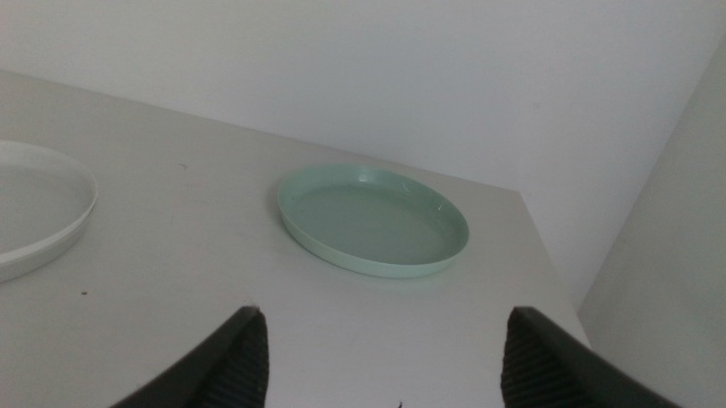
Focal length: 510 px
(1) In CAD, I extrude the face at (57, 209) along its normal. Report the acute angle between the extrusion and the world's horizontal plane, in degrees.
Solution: 89 degrees
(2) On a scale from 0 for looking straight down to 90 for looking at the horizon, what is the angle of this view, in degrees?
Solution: 63 degrees
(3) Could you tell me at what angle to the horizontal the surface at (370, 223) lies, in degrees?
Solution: 0 degrees
